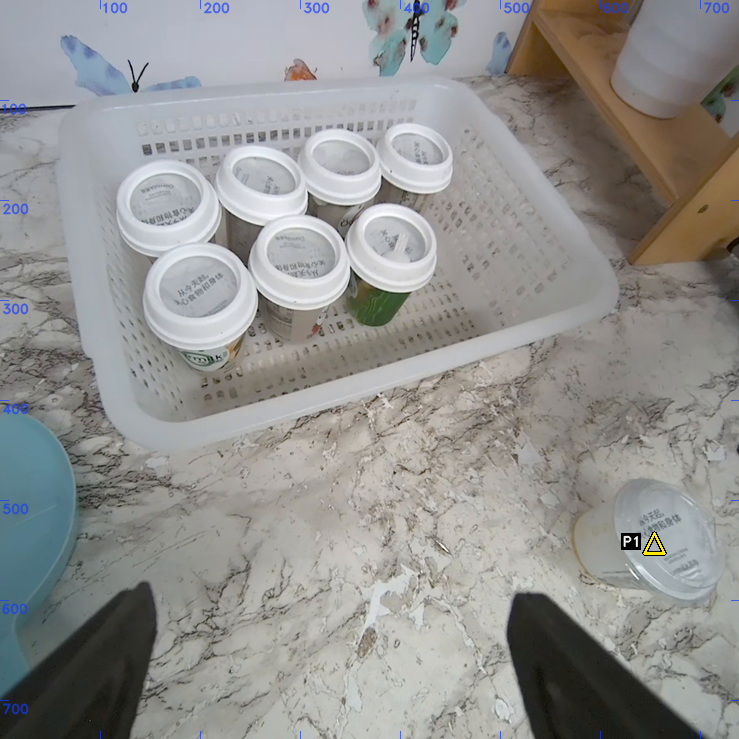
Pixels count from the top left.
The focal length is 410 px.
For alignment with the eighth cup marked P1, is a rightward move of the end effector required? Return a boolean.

true

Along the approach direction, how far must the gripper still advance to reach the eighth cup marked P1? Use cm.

~13.2 cm

